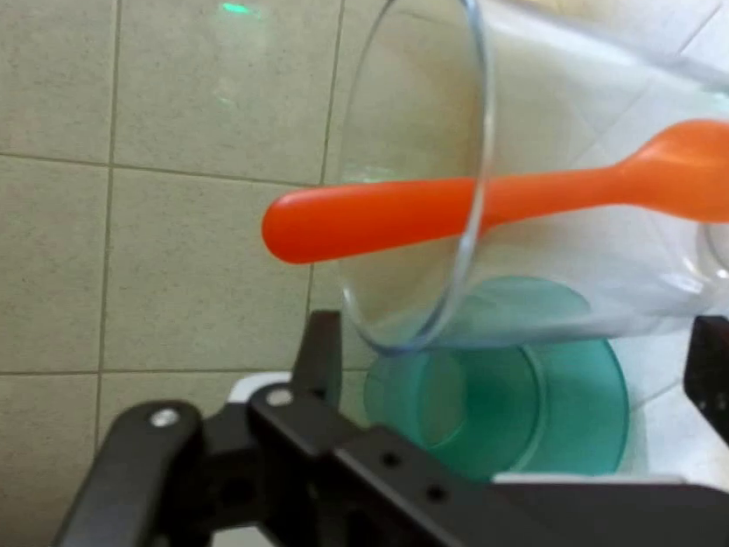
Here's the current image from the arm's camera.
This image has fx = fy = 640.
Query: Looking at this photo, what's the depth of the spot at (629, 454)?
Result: It's roughly 25.6cm from the lens.
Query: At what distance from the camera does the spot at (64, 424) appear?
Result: That's 34.8cm.
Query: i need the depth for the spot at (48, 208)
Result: 32.0cm.
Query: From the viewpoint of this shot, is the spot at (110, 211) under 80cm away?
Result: Yes.
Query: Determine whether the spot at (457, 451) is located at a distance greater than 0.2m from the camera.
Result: Yes.
